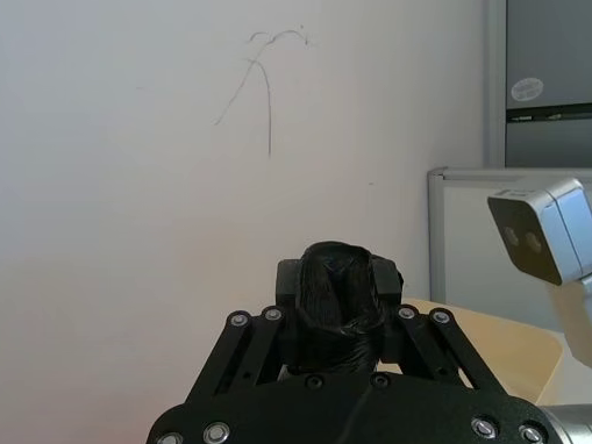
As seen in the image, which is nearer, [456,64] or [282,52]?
[282,52]

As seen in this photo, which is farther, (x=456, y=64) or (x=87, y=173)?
(x=456, y=64)

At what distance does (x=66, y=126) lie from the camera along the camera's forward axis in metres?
0.378

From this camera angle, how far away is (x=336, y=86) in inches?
24.23

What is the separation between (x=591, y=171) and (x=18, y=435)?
0.865 m

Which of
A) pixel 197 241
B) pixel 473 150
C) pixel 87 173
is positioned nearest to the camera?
pixel 87 173

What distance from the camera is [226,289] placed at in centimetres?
53.3

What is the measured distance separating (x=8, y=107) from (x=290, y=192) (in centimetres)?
31.8

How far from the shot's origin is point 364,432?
3.94 inches

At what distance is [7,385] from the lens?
0.366 metres

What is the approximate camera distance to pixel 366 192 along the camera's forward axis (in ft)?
2.376

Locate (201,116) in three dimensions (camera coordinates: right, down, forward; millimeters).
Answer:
(-94, -106, 470)

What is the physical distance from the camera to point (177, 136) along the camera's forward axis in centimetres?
45.4

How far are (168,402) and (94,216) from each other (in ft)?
0.693

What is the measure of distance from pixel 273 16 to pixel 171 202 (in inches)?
9.30

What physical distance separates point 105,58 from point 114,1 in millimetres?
47

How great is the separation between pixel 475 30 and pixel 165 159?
79.4 centimetres

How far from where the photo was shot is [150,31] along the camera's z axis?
41.6cm

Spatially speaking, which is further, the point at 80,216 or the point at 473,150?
the point at 473,150

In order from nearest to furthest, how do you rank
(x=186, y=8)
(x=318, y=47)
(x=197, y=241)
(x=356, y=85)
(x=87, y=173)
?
(x=87, y=173), (x=186, y=8), (x=197, y=241), (x=318, y=47), (x=356, y=85)

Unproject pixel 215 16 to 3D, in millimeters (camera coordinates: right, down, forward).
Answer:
(-79, -202, 461)

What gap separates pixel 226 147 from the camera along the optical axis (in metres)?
0.499

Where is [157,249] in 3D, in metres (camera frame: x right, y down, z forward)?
(-0.136, 0.027, 0.459)
